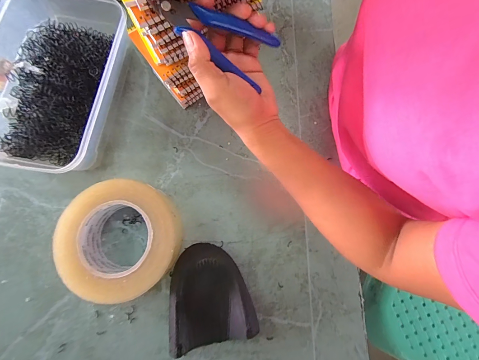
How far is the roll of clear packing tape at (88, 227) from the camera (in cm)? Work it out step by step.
Opposite edges: (52, 241), (182, 241)
True size: about 15.5 cm
Size in pixels = 182 - 52 = 130 px
Focal length: about 260 px
Distance from the camera = focal length * true size / size in pixels = 260 * 15.5 / 130 = 31.0 cm
